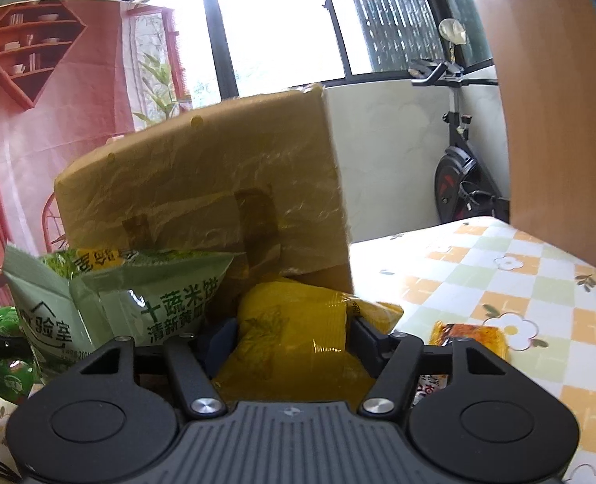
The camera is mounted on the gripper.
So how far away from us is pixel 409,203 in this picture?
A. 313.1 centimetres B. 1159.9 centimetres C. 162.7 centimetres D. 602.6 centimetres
C.
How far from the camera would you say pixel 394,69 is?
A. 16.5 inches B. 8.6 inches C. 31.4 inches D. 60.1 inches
D.
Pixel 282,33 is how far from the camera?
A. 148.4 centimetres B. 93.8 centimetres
A.
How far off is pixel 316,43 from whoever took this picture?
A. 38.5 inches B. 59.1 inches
B.
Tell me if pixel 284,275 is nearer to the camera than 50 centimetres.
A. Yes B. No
A.
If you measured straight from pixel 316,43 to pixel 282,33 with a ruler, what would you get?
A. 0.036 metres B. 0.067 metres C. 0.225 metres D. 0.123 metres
C.
